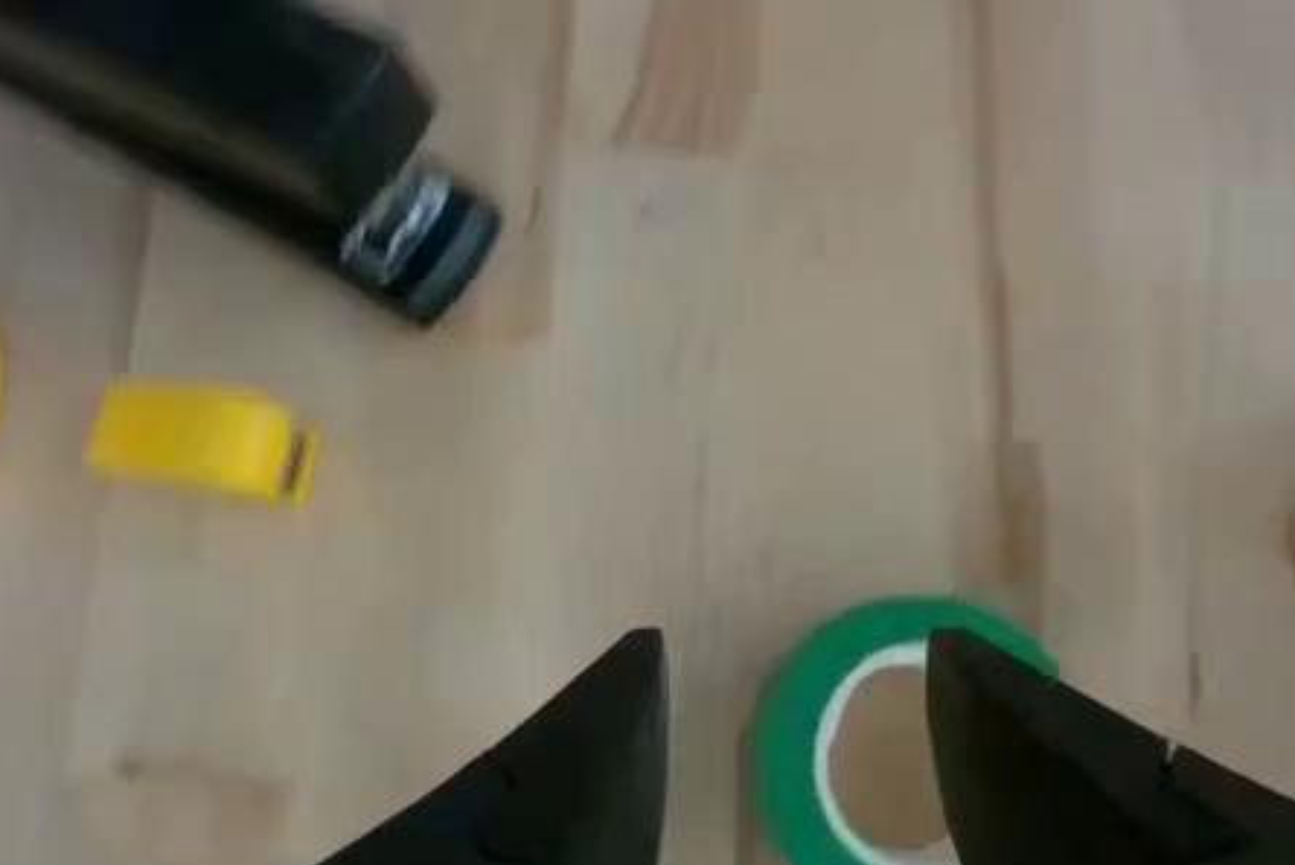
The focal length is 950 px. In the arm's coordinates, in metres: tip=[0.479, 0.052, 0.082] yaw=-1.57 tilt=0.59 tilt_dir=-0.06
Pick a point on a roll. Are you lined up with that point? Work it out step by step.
Roll: pixel (894, 764)
Going straight down, the gripper lands at: (770, 709)
Gap right in the picture ≈ 0.024 m
Gap up in the picture ≈ -0.010 m
Picture right, in the arm's axes = (cos(yaw), sin(yaw)) = (cos(-1.57), sin(-1.57)) = (0.001, -1.000)
Picture up, in the arm's axes = (-sin(yaw), cos(yaw)) = (1.000, 0.001)
Move = gap right · picture right + gap up · picture up = 0.024 · (0.001, -1.000) + (-0.010) · (1.000, 0.001) = (-0.010, -0.024) m
Target = tip + move = (0.479, 0.052) + (-0.010, -0.024) = (0.469, 0.028) m
Distance to move = √((-0.010)² + (-0.024)²) = 0.026 m
Lined up (within 0.02 m)? 0.026 ≥ 0.02, so no
